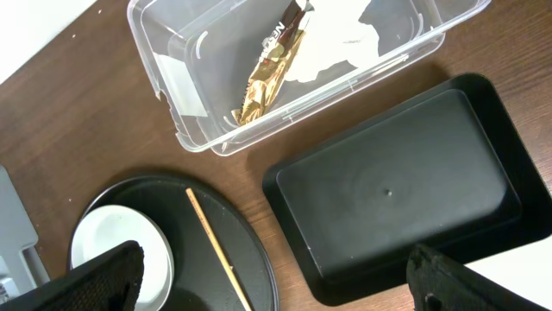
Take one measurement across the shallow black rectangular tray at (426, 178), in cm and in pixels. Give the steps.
Actual size ~ 27.5 cm
Opposite edges: (295, 254), (523, 146)
Size in pixels = sqrt((523 - 295)**2 + (254 - 146)**2) = 252 px
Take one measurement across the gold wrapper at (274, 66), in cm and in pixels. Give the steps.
Actual size ~ 3.7 cm
Opposite edges: (259, 59), (286, 72)
Size in pixels = sqrt((286 - 259)**2 + (72 - 59)**2) = 30 px
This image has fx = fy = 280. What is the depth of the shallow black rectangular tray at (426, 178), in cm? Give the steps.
Distance from the camera = focal length * actual size / size in pixels = 280 * 27.5 / 252 = 30.6 cm
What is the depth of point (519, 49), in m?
0.305
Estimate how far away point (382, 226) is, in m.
0.350
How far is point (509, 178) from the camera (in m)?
0.312
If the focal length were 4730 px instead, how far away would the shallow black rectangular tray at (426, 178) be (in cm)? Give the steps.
Distance from the camera = focal length * actual size / size in pixels = 4730 * 27.5 / 252 = 516.2 cm
